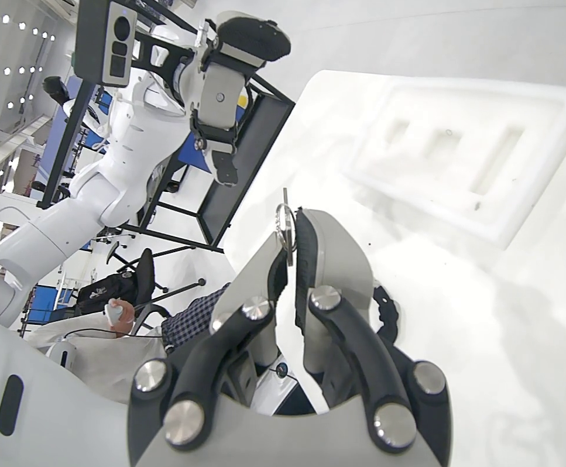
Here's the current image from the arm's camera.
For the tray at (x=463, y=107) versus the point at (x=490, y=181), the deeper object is the tray at (x=463, y=107).
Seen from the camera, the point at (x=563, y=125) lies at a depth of 11.2 inches.
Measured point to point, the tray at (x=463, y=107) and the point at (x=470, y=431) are 17.3 inches apart.
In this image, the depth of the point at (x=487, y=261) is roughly 13.7 inches.
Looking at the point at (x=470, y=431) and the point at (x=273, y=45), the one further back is the point at (x=470, y=431).
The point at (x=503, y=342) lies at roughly 12.3 inches from the camera.
